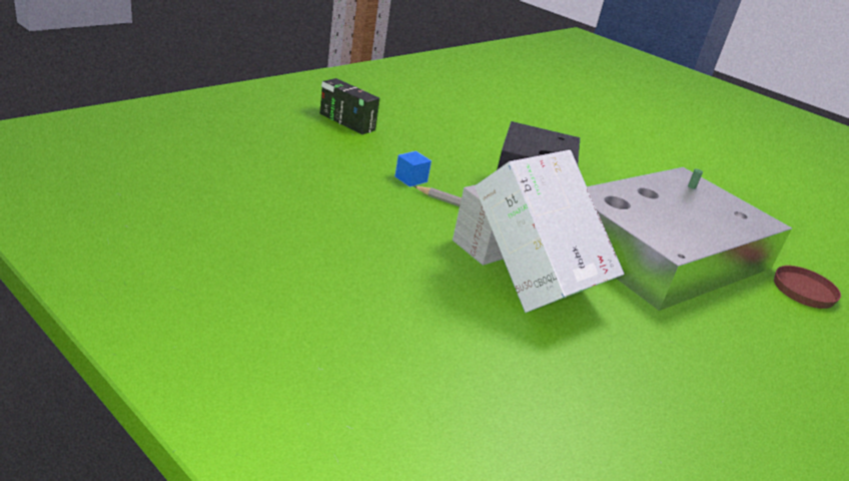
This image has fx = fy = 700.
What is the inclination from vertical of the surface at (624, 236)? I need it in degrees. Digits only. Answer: 1
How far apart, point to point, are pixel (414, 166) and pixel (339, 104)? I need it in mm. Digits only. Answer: 158
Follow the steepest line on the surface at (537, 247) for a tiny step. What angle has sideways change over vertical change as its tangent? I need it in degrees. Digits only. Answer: 0
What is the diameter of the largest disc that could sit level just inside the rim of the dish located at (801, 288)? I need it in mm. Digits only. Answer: 56
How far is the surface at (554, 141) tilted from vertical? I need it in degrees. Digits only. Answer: 89
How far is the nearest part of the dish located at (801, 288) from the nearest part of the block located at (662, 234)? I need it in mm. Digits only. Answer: 8
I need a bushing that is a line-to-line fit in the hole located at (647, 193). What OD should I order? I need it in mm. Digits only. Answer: 22
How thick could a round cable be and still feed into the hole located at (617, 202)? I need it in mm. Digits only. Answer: 25
